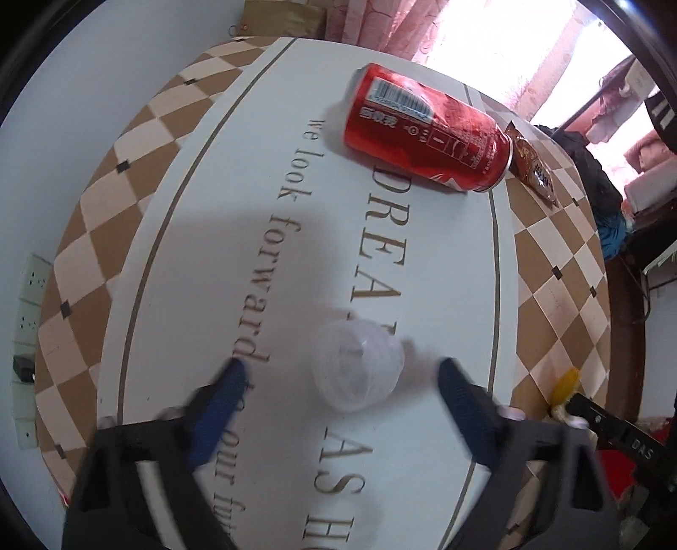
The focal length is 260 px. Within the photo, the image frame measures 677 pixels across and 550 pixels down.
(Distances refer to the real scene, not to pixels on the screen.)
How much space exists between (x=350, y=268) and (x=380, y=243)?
25 mm

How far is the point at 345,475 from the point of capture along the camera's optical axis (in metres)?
0.115

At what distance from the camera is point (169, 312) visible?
12.2cm

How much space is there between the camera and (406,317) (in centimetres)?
14.2

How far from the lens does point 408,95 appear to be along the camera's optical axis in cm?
11.4

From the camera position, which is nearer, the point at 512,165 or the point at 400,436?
the point at 400,436

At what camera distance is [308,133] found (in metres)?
0.166

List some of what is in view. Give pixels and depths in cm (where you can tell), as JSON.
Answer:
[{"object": "clear plastic cup", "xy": [358, 370]}, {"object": "red soda can", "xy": [427, 126], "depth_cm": 11.9}]

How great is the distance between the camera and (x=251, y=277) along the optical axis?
0.135 m

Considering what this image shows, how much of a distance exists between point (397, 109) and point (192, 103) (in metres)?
0.185

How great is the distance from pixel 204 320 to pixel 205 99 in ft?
0.647

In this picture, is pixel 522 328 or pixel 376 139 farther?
pixel 522 328

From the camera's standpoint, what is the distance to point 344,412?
12.5cm

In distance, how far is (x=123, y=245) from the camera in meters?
0.125

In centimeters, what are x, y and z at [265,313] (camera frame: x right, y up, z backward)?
(-3.9, -1.4, -13.1)

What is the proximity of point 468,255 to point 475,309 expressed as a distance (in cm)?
3.7

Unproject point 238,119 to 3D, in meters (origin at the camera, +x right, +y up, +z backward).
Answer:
(-0.080, 0.132, -0.162)

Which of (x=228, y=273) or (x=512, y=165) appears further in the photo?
(x=512, y=165)
